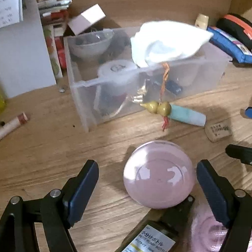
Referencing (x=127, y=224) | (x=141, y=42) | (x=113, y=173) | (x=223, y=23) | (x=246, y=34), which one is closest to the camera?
(x=127, y=224)

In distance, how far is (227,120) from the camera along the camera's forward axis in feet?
0.677

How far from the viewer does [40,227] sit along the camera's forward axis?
4.84 inches

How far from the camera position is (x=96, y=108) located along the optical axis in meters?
0.175

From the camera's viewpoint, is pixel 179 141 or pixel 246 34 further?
pixel 246 34

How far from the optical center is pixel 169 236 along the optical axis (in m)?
0.089

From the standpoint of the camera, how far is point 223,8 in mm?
321

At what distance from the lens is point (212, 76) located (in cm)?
21.9

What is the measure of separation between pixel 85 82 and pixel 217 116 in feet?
0.646

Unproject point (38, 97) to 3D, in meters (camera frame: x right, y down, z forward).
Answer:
(-0.161, -0.049, 0.245)

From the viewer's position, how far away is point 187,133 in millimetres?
195

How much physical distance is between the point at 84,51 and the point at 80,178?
0.250m

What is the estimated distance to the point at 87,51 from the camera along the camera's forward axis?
266mm

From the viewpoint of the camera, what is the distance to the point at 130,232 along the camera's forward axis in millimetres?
125

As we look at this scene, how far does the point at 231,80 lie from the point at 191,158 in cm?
23.3

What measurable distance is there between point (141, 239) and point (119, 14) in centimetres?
41.4

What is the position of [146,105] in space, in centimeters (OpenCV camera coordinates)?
(2.6, -2.7, 19.9)

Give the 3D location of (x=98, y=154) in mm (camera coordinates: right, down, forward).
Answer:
(-34, 34, 180)

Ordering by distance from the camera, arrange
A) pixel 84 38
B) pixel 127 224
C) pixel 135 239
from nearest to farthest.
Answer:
pixel 135 239 → pixel 127 224 → pixel 84 38

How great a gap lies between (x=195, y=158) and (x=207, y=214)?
8.0cm

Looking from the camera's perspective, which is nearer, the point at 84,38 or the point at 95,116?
the point at 95,116

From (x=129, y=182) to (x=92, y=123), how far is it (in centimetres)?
10.1

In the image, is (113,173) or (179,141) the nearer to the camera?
(113,173)
